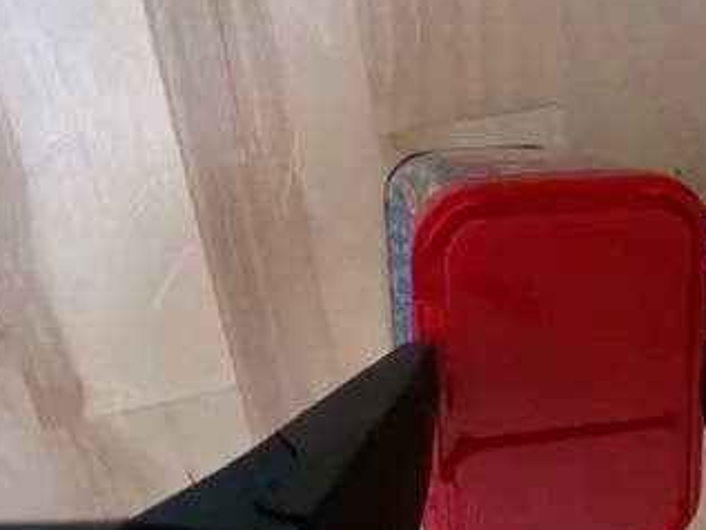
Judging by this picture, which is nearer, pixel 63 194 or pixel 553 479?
pixel 553 479

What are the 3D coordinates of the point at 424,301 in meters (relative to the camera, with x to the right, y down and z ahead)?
(0.011, 0.005, 0.105)

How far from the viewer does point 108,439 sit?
0.19m

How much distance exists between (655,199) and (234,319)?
0.379ft

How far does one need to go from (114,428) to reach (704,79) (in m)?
0.18

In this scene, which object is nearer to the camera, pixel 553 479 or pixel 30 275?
pixel 553 479

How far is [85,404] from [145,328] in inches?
0.94

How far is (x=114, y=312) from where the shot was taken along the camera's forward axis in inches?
7.33

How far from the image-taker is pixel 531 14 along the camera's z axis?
173mm

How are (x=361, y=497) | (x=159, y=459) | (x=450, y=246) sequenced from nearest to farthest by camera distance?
(x=361, y=497)
(x=450, y=246)
(x=159, y=459)

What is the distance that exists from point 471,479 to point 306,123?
10.0 cm

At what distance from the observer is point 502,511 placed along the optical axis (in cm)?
11.1

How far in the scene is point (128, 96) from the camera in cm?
17.5

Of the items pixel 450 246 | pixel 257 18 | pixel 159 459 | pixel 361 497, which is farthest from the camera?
pixel 159 459

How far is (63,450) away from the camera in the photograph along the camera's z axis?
0.635ft

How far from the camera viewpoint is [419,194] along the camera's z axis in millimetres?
154

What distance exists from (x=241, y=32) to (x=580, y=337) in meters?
0.11

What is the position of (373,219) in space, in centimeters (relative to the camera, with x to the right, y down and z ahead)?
(0.6, -1.1, 18.3)

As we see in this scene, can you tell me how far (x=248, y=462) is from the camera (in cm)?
7.3

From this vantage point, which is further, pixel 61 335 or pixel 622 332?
pixel 61 335

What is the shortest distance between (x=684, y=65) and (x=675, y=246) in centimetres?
9.7

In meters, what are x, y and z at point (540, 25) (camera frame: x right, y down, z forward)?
(0.046, -0.060, 0.173)

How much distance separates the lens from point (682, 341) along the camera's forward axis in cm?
10.5
